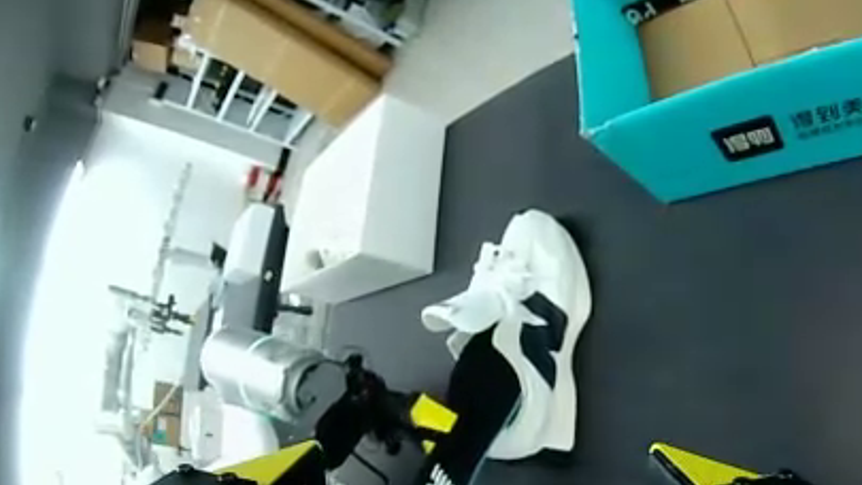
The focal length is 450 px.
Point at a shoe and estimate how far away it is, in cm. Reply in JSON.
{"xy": [524, 296], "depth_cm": 48.2}
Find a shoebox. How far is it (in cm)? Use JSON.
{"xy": [743, 77], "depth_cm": 25.1}
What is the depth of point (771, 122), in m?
0.289
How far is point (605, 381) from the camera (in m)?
0.465
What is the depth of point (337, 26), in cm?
302.5
